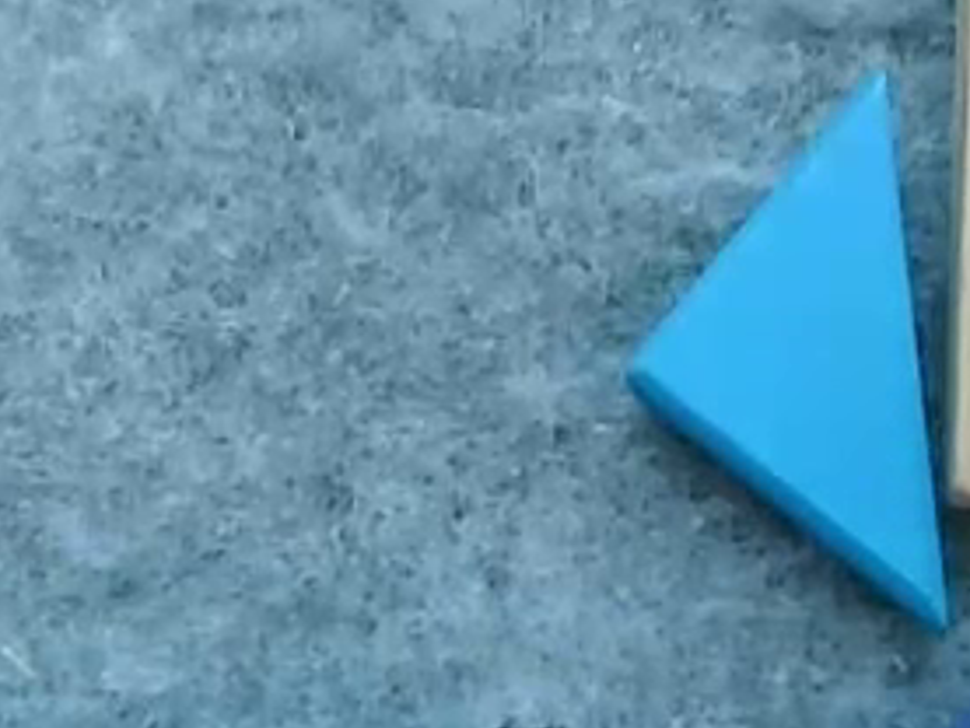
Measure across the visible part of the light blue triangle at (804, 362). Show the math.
Real span: about 2.3 cm
Edges: (631, 380), (920, 350)
Span in the image = sqrt((920 - 631)^2 + (380 - 350)^2) = 291 px
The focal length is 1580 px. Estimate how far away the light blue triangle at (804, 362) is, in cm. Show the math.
Distance from the camera = focal length * real span / span in the image = 1580 * 2.3 / 291 = 12.5 cm
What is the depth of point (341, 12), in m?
0.142
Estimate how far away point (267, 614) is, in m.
0.137
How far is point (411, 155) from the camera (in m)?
0.140
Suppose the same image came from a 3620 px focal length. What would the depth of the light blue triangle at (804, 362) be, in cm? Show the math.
Distance from the camera = focal length * real span / span in the image = 3620 * 2.3 / 291 = 28.6 cm
